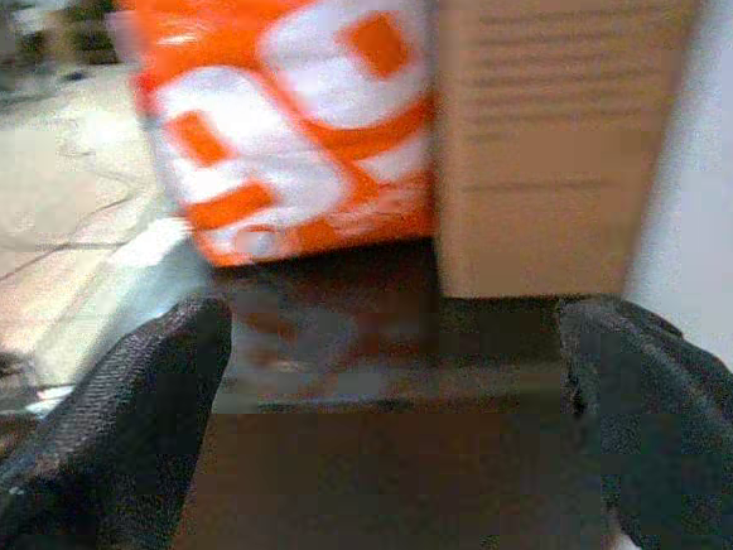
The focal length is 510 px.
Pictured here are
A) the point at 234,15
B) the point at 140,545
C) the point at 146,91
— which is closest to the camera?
the point at 140,545

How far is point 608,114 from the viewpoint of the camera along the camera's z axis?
1.261 ft

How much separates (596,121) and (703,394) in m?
0.370

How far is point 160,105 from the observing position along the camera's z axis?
19.66 inches

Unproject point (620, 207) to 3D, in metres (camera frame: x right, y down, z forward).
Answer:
(0.213, -0.057, 0.428)

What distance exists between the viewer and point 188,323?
8.4 centimetres

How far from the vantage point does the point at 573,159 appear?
1.328 feet

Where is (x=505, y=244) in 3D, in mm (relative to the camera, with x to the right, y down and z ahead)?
(123, -28, 454)

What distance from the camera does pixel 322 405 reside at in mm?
410

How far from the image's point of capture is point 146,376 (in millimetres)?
69

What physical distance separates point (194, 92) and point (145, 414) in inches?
18.65

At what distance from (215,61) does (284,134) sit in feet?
0.292

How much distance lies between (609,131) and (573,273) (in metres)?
0.133

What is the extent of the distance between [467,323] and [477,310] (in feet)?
0.068

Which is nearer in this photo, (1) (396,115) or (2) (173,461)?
(2) (173,461)

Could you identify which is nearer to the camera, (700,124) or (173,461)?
(173,461)

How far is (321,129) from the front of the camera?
482 mm

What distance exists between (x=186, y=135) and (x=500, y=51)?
310mm

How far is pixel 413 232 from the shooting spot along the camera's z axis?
1.864 ft

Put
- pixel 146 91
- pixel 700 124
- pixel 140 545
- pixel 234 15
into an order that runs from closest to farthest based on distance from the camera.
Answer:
pixel 140 545, pixel 700 124, pixel 234 15, pixel 146 91

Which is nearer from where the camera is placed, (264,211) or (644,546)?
(644,546)

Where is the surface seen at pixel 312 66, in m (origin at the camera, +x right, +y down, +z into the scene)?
(-0.049, -0.187, 0.451)

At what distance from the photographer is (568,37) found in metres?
0.355
